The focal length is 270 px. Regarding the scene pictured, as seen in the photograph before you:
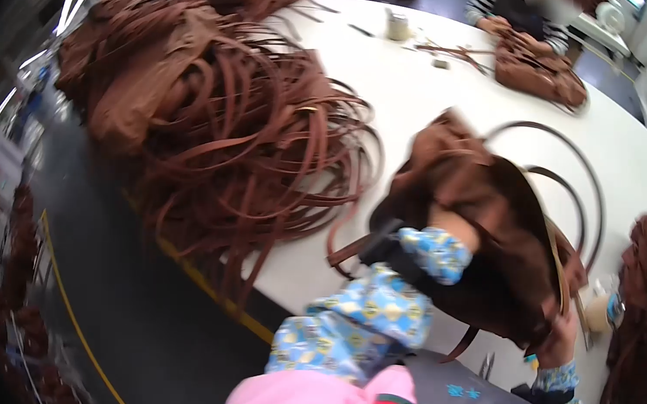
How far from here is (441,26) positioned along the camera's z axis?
0.802 m

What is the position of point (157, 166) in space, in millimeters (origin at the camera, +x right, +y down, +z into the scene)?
(-350, -69, 473)

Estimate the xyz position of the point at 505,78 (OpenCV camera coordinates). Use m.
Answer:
(0.557, -0.386, 0.617)

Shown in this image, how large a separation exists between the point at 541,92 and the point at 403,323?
0.836 metres

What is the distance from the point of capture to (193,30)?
1.509ft

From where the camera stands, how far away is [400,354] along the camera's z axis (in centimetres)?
28.6

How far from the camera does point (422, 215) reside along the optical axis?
0.312 meters

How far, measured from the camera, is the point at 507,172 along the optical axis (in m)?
0.263

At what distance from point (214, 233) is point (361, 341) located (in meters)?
0.396

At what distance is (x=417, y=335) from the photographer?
23.9cm

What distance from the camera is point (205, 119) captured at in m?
0.452

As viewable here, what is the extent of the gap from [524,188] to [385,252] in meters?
0.187

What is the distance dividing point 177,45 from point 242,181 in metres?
0.368

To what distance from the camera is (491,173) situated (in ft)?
0.887

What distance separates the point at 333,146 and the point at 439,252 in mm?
419

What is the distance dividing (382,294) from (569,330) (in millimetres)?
278

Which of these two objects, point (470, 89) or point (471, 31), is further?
point (471, 31)

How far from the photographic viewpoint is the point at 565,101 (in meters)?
0.551

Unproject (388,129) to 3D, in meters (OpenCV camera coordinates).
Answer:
(0.160, -0.180, 0.628)
